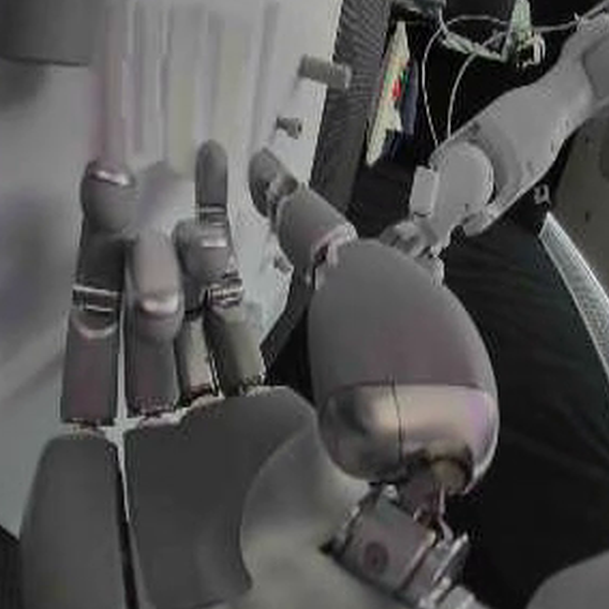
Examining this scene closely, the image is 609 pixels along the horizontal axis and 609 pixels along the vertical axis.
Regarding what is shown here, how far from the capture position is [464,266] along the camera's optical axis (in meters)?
1.74

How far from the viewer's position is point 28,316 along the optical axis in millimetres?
84

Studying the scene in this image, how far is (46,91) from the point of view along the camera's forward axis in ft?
0.19

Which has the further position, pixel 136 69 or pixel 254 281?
pixel 254 281

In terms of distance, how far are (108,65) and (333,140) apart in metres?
0.35

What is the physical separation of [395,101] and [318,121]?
1.32 m

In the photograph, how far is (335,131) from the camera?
0.38 meters

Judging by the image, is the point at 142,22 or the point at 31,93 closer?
the point at 31,93

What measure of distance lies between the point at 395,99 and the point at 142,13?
1.54 meters

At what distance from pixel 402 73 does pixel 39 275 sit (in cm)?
165.1

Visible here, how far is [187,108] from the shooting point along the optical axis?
0.12 metres

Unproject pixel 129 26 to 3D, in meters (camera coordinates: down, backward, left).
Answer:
(-0.082, -0.073, 0.066)

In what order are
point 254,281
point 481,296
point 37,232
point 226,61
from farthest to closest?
point 481,296 > point 254,281 > point 226,61 > point 37,232

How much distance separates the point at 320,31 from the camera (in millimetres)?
216

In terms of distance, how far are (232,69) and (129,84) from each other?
0.234ft

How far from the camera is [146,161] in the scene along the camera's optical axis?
11.2cm

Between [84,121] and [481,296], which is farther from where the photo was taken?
[481,296]

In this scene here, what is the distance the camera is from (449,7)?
780mm

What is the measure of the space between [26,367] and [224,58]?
0.528 ft

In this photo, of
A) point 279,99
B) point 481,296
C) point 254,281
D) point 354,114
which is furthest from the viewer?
point 481,296

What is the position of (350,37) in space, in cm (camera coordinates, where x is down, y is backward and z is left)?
(-27.3, -30.4, -6.9)

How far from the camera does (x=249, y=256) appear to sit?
0.859 ft

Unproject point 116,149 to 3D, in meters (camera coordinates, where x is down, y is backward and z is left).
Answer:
(-0.049, -0.095, 0.078)
